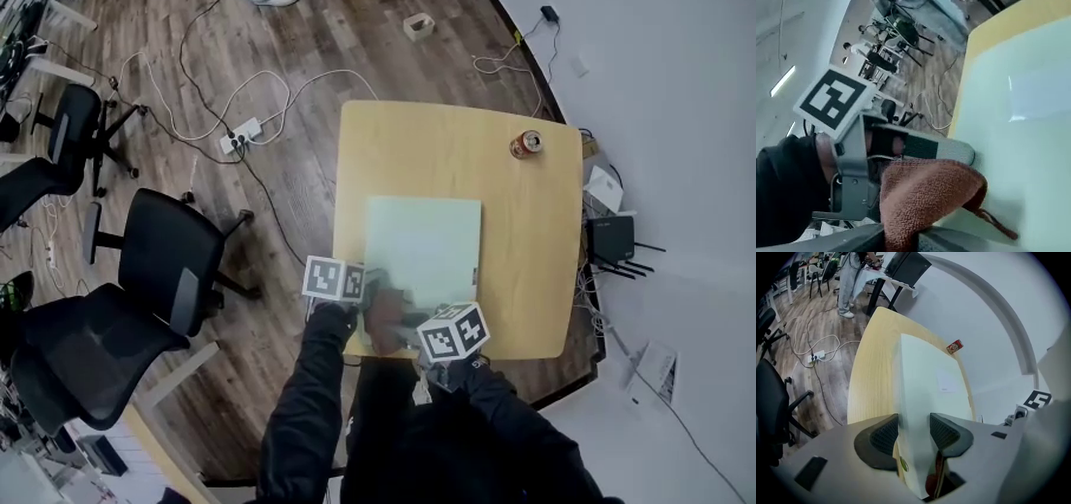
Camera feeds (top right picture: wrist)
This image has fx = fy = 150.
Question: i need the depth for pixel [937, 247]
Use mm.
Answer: 62 mm.

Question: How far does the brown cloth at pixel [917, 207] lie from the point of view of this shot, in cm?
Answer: It's 8.7 cm away.

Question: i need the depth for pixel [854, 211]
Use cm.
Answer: That's 12.4 cm.

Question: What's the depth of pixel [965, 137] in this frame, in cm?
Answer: 17.8 cm, roughly.

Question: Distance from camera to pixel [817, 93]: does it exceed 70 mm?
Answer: Yes.

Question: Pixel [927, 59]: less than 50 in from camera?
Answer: No.

